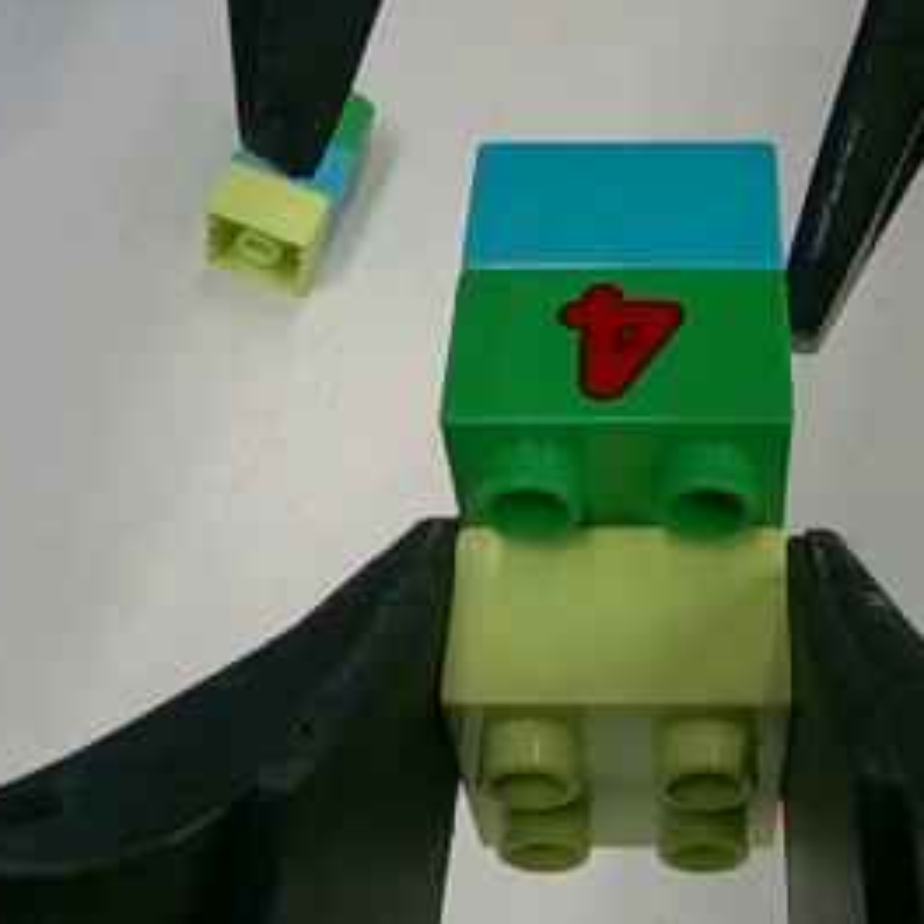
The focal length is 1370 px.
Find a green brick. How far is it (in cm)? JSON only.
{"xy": [684, 453], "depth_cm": 12.1}
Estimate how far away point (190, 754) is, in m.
0.085
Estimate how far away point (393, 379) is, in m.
0.425
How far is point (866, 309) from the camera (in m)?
0.490
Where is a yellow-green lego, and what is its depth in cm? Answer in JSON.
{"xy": [614, 694], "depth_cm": 11.9}
